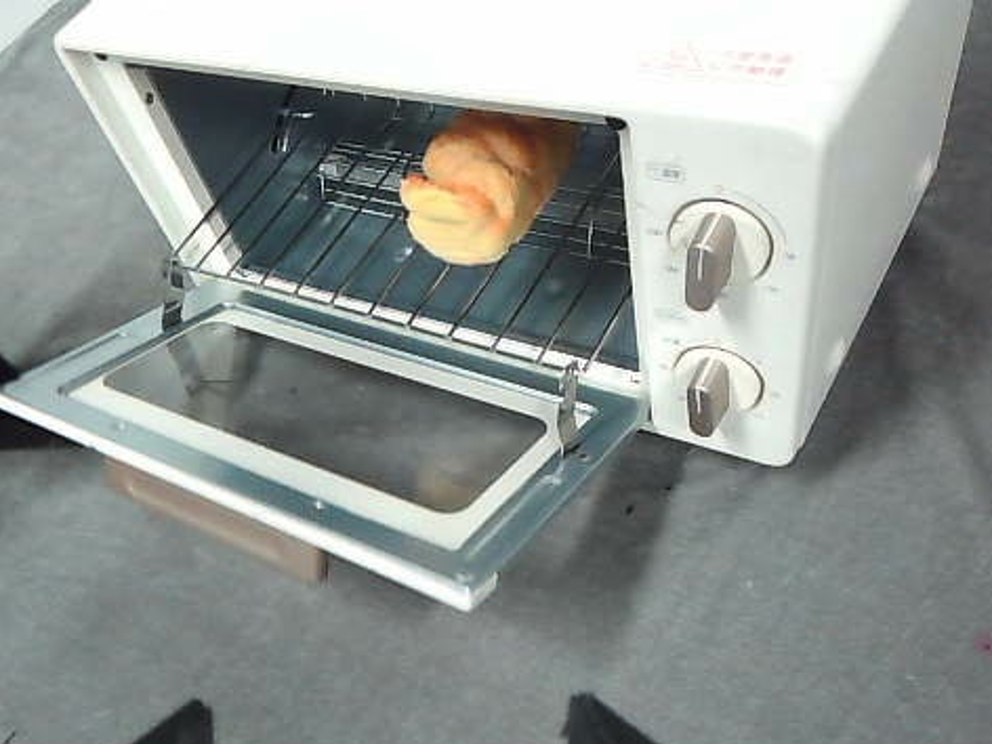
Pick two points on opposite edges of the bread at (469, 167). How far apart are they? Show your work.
Real size ~ 5.8 cm
Opposite edges: (431, 140), (537, 215)
Apparent size = sqrt((537 - 431)**2 + (215 - 140)**2) = 130 px
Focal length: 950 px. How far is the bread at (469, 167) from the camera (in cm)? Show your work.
Depth = focal length * real size / apparent size = 950 * 5.8 / 130 = 42.4 cm
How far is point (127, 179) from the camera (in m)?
0.740
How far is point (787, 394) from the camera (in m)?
0.385
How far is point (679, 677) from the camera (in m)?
0.411
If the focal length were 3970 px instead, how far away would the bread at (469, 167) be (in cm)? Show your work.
Depth = focal length * real size / apparent size = 3970 * 5.8 / 130 = 177.1 cm
